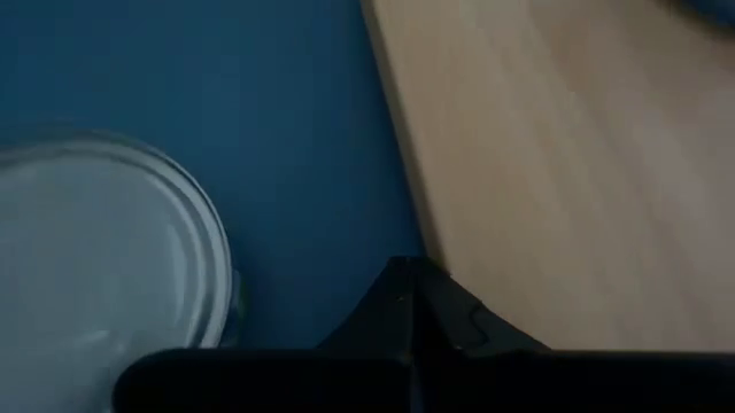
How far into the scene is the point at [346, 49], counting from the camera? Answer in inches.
6.4 in

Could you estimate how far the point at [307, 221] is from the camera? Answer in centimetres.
13.6 cm

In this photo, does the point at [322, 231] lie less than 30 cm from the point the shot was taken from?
yes

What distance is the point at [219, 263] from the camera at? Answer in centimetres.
9.6 cm

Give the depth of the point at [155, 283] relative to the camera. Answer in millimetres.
93 mm

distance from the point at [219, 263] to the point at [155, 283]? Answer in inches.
0.6 in

